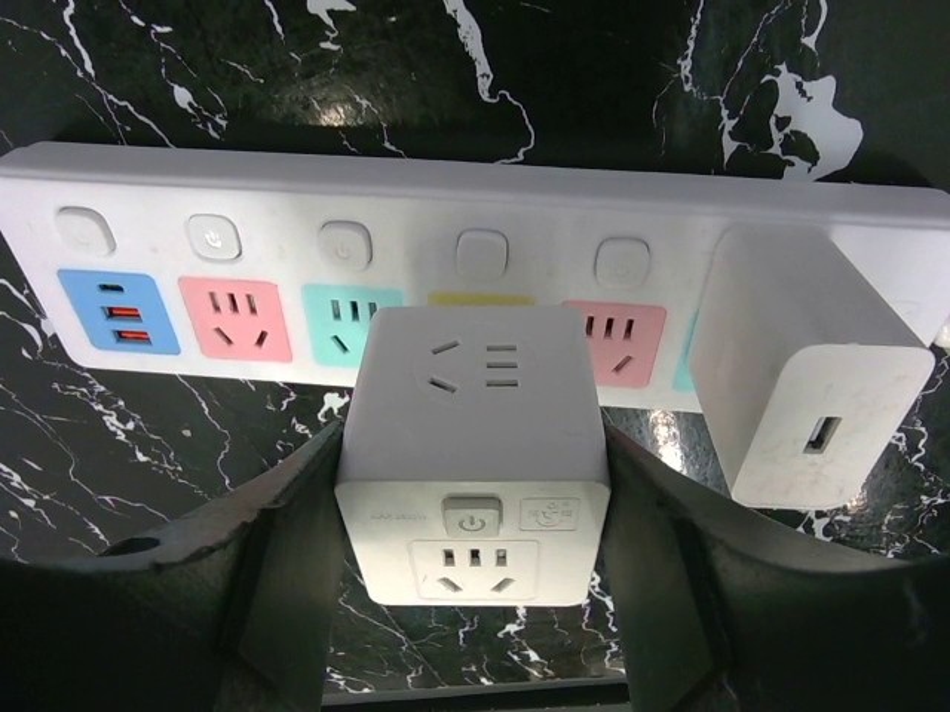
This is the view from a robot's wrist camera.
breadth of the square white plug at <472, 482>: 6 centimeters.
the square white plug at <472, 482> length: 8 centimeters.
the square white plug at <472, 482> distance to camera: 12 centimeters.
